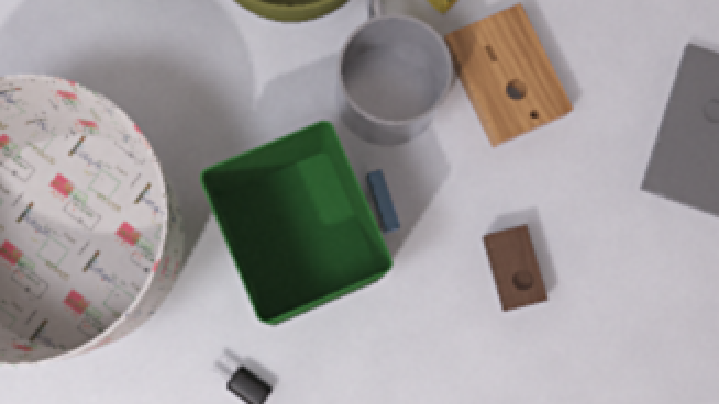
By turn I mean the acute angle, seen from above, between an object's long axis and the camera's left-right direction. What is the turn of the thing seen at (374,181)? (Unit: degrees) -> 72
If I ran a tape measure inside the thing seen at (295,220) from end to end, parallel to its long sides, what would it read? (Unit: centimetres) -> 12
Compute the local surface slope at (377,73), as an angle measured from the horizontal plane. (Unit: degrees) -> 0
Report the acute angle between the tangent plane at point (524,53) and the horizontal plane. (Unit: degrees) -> 0
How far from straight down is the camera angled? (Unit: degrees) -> 9
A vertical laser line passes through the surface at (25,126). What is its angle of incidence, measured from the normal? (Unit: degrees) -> 86
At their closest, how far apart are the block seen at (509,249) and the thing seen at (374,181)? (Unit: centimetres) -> 7
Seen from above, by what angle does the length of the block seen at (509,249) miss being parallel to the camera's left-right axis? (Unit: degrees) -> 76
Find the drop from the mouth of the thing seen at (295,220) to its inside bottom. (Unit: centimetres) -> 11
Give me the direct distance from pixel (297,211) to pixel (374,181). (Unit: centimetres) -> 7
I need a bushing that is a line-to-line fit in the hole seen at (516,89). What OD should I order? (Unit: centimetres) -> 2
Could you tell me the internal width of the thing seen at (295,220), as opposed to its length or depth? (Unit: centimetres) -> 10
